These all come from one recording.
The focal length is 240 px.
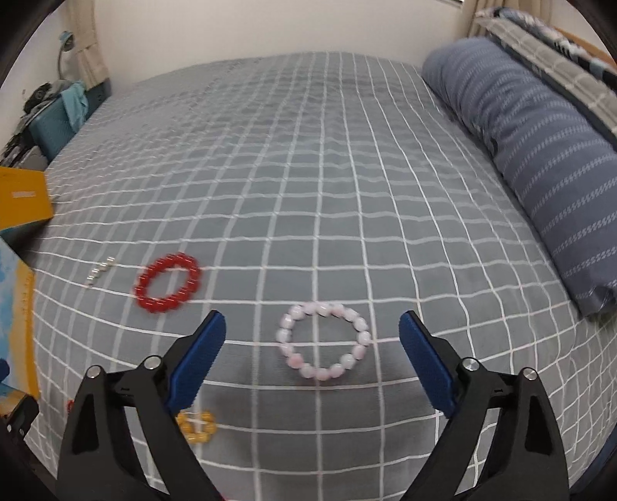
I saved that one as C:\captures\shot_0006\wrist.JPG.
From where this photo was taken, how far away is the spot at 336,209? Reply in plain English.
Depth: 28.2 cm.
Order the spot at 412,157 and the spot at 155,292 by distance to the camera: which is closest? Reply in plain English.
Going with the spot at 155,292.
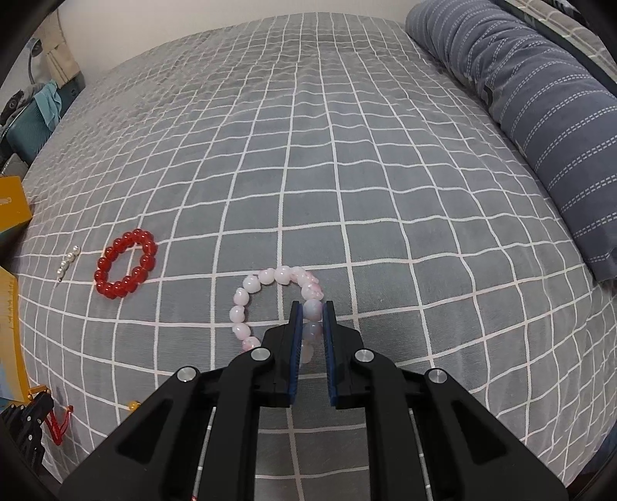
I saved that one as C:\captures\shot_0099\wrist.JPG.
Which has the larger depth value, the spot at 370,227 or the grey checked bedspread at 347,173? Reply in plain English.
It's the grey checked bedspread at 347,173.
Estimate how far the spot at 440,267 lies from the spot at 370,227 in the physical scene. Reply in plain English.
6.5 cm or so.
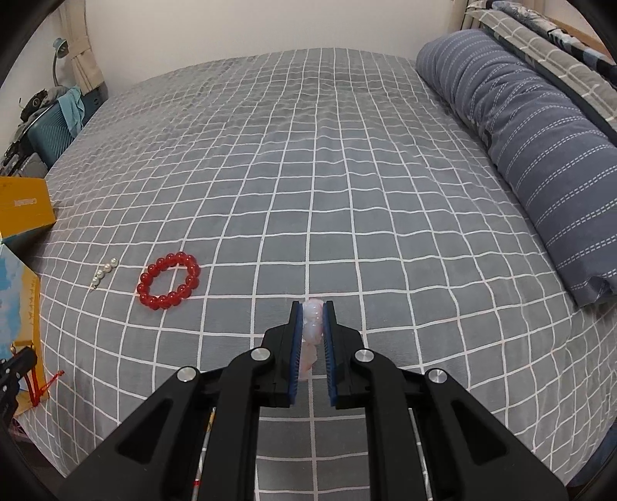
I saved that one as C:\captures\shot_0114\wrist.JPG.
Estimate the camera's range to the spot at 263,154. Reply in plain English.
I'd say 36.7 cm.
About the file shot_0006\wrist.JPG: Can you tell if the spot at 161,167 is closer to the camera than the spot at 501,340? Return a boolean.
False
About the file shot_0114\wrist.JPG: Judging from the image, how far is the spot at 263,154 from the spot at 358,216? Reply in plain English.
Straight line: 20.3 cm.
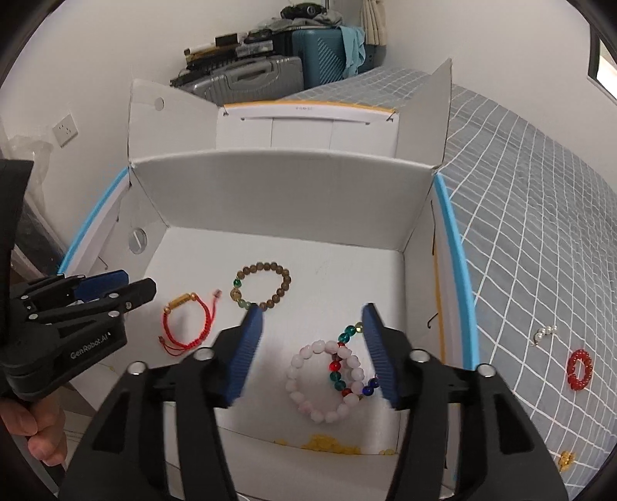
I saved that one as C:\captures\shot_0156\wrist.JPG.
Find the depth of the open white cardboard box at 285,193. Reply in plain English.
It's roughly 22.7 cm from the lens.
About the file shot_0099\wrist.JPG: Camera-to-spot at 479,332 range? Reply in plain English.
Roughly 14.0 cm.
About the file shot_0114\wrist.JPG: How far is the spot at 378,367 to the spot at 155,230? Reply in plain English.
That's roughly 31.7 cm.
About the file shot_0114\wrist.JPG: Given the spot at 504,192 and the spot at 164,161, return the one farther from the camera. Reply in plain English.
The spot at 164,161 is deeper.
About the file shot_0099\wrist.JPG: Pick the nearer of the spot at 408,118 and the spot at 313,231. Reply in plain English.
the spot at 313,231
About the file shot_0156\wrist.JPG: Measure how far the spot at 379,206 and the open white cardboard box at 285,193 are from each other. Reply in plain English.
9.2 cm
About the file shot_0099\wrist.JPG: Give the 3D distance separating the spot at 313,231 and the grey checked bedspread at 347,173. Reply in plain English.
Roughly 7.5 cm in a straight line.
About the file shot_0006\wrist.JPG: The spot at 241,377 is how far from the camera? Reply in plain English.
It's roughly 16.5 cm from the lens.
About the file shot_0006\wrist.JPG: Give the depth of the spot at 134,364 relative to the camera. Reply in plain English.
15.6 cm or so.
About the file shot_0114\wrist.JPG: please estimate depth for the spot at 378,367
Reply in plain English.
I'd say 6.6 cm.
